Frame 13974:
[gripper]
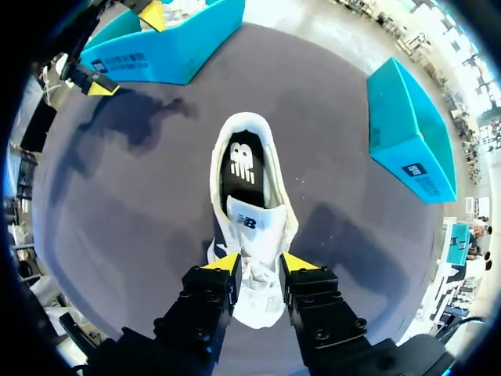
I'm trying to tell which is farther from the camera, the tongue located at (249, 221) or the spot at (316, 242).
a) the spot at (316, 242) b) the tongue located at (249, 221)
a
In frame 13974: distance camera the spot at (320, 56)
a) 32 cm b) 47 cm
a
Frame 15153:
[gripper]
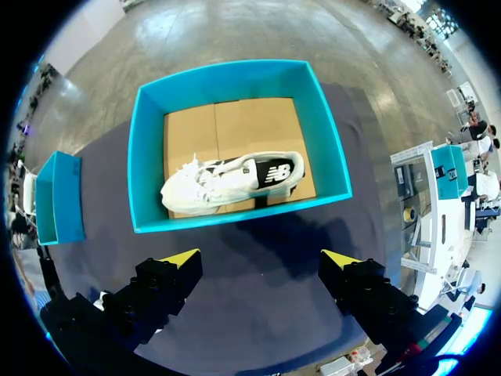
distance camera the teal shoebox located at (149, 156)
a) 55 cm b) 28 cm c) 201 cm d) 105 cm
b
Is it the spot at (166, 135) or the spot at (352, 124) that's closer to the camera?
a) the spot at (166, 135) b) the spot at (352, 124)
a
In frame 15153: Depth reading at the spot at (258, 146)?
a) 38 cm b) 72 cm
a
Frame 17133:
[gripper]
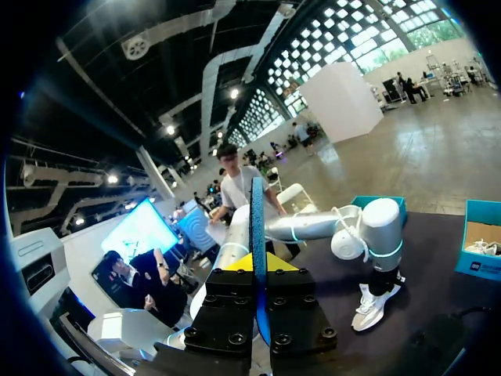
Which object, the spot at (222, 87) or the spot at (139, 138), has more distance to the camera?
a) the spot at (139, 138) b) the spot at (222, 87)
b
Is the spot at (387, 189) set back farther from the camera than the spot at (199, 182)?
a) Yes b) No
b
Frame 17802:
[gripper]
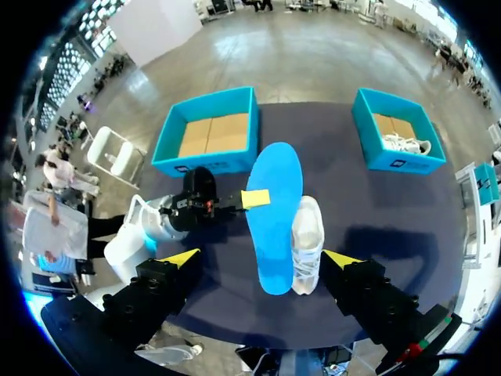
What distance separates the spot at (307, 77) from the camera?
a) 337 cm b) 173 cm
b
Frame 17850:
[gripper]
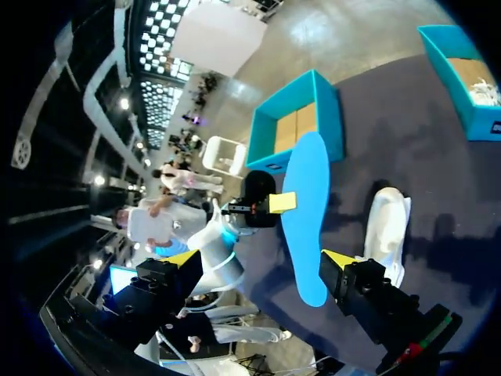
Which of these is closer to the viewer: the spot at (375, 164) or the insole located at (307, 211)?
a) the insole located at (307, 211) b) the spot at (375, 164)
a
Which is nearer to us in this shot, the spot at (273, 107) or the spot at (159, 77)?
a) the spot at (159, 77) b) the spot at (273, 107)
b
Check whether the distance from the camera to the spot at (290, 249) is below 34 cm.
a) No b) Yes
b
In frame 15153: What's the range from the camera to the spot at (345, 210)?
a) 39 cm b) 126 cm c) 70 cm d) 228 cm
a
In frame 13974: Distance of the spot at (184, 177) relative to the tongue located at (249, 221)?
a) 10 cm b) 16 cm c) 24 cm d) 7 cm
b
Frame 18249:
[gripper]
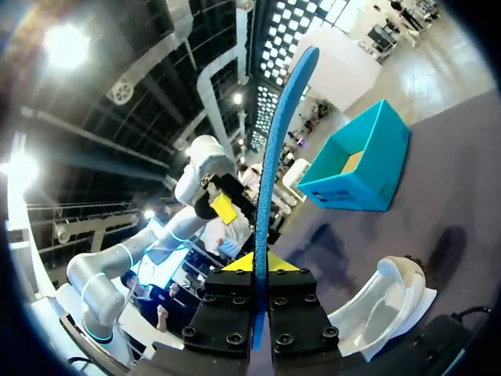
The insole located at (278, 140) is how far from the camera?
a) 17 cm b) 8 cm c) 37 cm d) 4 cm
b
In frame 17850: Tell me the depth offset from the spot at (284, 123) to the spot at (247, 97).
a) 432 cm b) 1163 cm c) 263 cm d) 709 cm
c
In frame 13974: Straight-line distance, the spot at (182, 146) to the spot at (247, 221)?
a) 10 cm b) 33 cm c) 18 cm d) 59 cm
c
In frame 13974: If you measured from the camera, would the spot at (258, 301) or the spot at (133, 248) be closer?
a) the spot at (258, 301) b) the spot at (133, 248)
a
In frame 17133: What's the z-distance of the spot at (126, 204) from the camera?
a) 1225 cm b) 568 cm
b
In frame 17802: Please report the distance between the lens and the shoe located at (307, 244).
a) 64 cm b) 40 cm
b
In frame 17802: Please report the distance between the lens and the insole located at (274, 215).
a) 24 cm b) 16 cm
a
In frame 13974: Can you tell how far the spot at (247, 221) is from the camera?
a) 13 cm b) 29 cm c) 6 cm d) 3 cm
a
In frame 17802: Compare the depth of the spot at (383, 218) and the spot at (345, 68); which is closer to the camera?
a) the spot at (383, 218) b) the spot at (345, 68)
a
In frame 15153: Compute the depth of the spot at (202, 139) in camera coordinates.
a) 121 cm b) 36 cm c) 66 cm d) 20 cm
b
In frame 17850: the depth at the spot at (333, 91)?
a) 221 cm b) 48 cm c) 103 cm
b
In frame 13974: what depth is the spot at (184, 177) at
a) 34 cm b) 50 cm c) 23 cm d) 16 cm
c
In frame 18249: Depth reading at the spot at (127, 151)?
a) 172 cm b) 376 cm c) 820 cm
b
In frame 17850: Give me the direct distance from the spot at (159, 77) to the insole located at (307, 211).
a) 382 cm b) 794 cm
b
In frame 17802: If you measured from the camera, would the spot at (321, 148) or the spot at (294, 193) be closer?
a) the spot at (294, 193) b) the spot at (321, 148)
a
